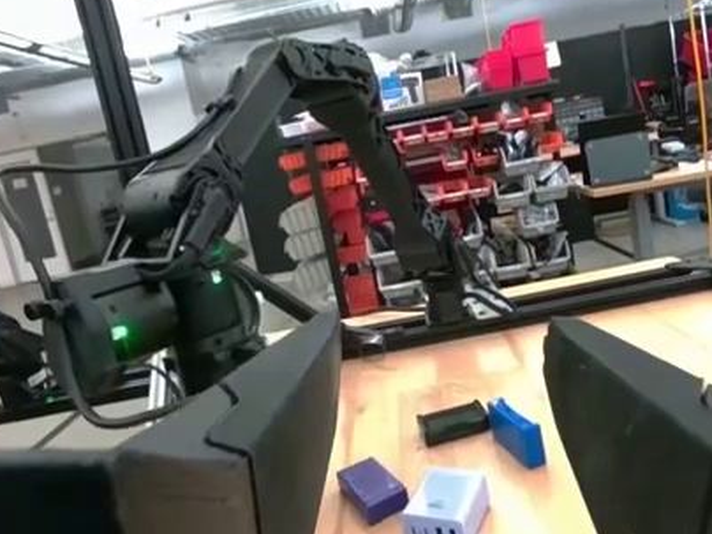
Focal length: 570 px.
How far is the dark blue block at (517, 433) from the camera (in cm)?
49.1
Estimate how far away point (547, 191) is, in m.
2.31
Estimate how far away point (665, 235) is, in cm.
375.2
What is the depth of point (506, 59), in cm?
230.5
